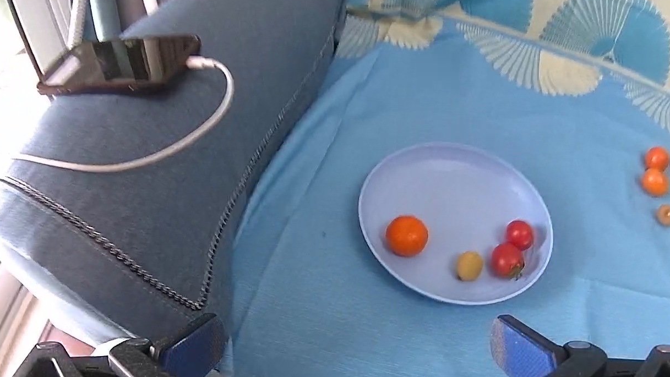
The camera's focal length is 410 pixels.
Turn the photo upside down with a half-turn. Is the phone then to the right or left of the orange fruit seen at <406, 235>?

Right.

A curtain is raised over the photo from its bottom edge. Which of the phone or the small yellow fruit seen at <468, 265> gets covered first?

The small yellow fruit.

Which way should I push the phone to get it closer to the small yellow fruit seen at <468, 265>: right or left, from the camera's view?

Right.

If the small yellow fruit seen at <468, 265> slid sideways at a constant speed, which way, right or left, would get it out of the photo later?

Left.

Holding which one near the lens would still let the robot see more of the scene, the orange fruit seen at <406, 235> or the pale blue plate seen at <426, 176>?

The orange fruit.

